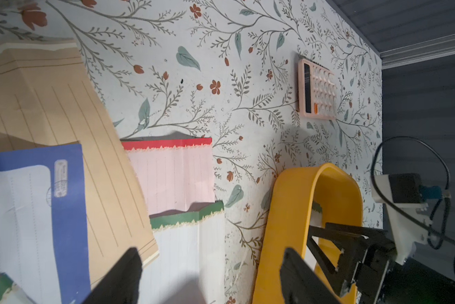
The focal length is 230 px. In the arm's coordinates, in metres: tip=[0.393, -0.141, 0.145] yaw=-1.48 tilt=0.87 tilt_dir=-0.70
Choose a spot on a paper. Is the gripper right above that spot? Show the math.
Paper: at (172, 165)
Going straight down, the gripper lands at: (116, 208)
Error right in the image: about 0.052 m
Error up in the image: about 0.030 m
Image right, in the arm's axes = (cos(yaw), sin(yaw)) = (cos(-1.48), sin(-1.48)) = (0.091, -0.996)
Image up, in the arm's axes = (-sin(yaw), cos(yaw)) = (0.996, 0.091)
Move = error right * image right + error up * image up = 0.052 * (0.091, -0.996) + 0.030 * (0.996, 0.091) = (0.035, -0.049) m
Target = tip + move = (0.393, -0.141) + (0.035, -0.049) = (0.428, -0.190) m
Length of the move = sqrt(0.035^2 + (-0.049)^2) = 0.060 m
Lined up (within 0.02 m)? 0.060 >= 0.02, so no
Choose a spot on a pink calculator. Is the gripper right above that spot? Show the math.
Pink calculator: at (318, 90)
Going straight down, the gripper lands at: (116, 208)
Error right in the image: about 0.325 m
Error up in the image: about 0.139 m
Image right, in the arm's axes = (cos(yaw), sin(yaw)) = (cos(-1.48), sin(-1.48)) = (0.091, -0.996)
Image up, in the arm's axes = (-sin(yaw), cos(yaw)) = (0.996, 0.091)
Move = error right * image right + error up * image up = 0.325 * (0.091, -0.996) + 0.139 * (0.996, 0.091) = (0.168, -0.311) m
Target = tip + move = (0.393, -0.141) + (0.168, -0.311) = (0.561, -0.452) m
Length of the move = sqrt(0.168^2 + (-0.311)^2) = 0.353 m
Lined up (within 0.02 m)? 0.353 >= 0.02, so no
